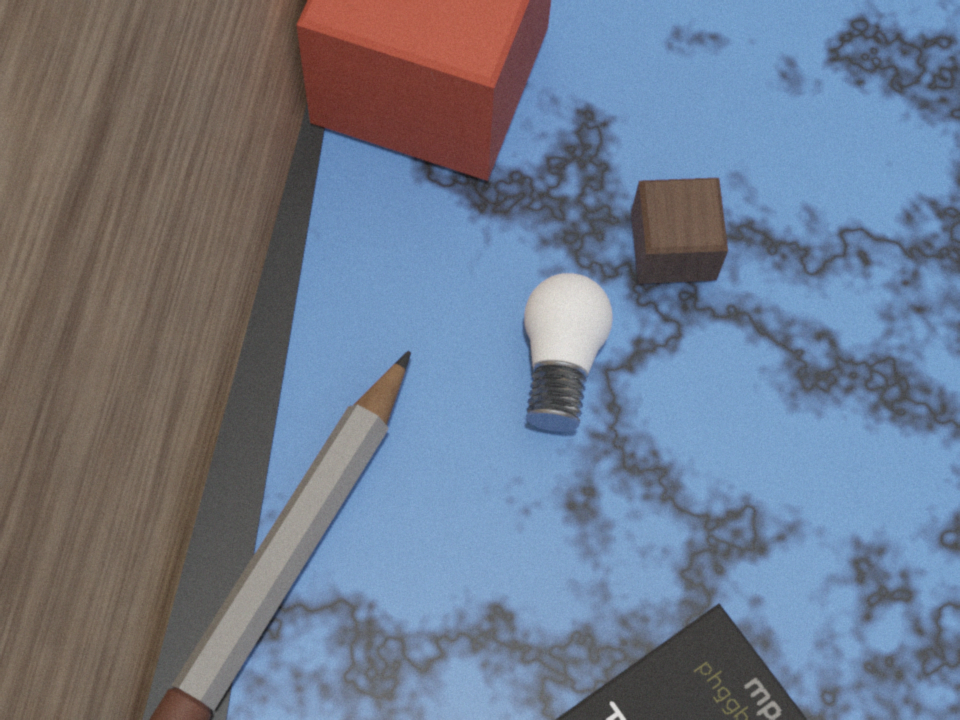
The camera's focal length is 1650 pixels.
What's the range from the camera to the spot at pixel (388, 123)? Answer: 370 mm
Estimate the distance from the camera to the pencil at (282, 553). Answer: 337 mm
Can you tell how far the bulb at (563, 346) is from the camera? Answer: 349 mm
